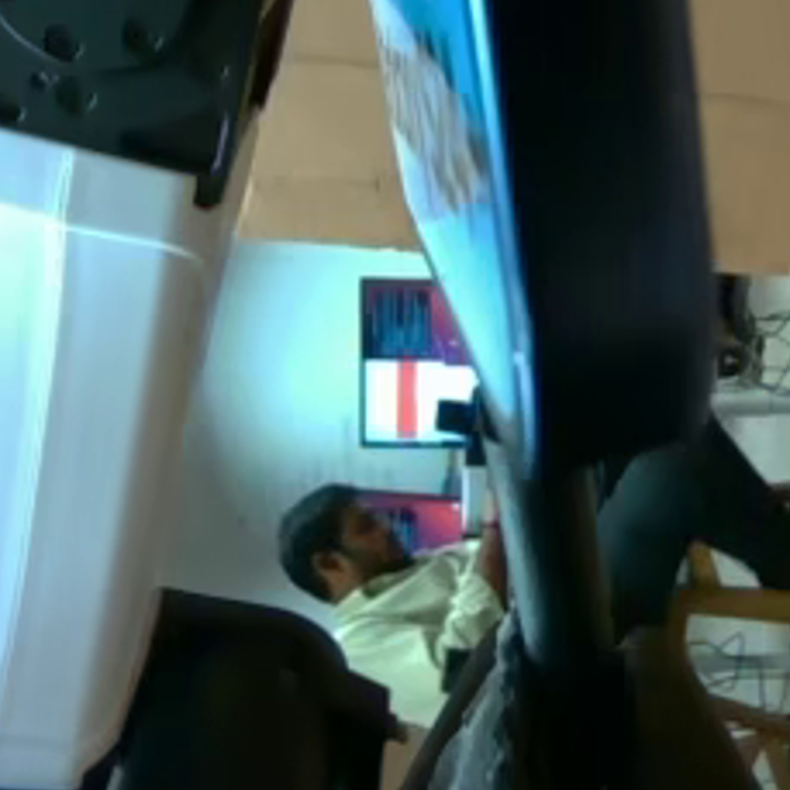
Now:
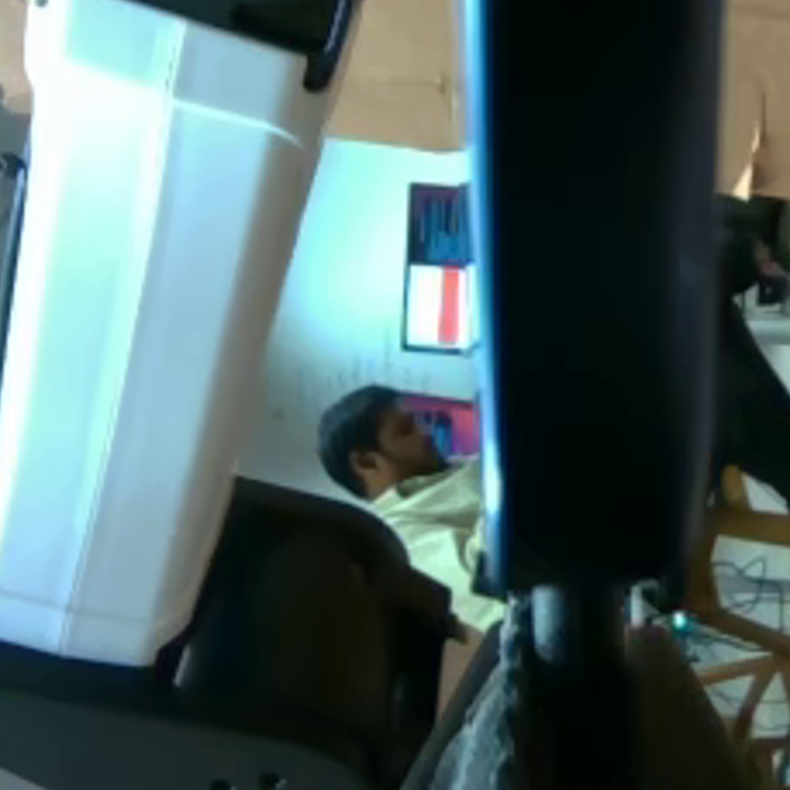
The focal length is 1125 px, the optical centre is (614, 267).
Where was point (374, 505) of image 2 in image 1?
[335, 608]
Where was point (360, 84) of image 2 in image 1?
[289, 186]
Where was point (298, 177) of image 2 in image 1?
[199, 292]
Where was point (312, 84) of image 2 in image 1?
[203, 202]
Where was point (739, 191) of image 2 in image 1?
hidden
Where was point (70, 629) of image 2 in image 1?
out of view
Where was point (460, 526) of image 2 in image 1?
[429, 623]
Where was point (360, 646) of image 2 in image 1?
[296, 754]
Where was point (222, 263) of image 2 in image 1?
[129, 379]
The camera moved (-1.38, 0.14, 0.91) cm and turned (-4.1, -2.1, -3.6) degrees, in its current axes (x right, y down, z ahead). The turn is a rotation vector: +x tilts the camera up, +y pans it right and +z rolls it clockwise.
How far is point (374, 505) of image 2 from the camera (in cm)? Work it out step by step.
Same point in image 1: (335, 608)
Lens distortion: small
With the camera's turn undone = (335, 608) rotated by (4.1, 2.1, 3.6) degrees = (365, 503)
Disparity in x = 365 - 374 = -9 px, too small to triangulate
Depth ≈ 208.5 cm
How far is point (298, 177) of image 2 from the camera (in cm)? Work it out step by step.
Same point in image 1: (199, 292)
Lens distortion: small
With the camera's turn undone = (199, 292) rotated by (4.1, 2.1, 3.6) degrees = (246, 187)
Disparity in x = 246 - 298 = -52 px
Pixels from centre = 246 - 614 = -368 px
Depth = (focal length · move right - pixels from centre · move ahead) / disparity = (1125 · (-1.38) - (-368) · 0.91) / (-52) = (-1552.5 - (-334.88)) / (-52) = -1217.62 / (-52) = 23.4 cm
